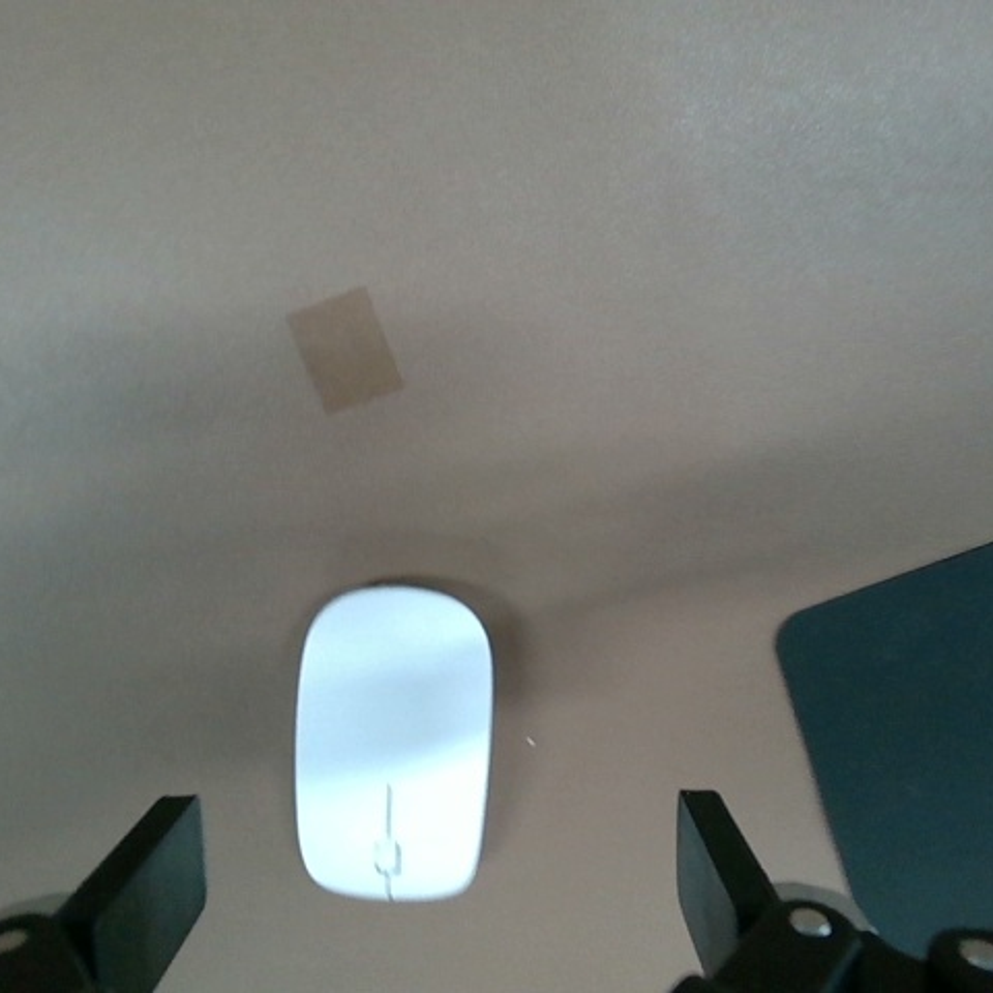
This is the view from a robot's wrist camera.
To pick up the white mouse, how wide is it across (inches)? No need to be exact.
2 inches.

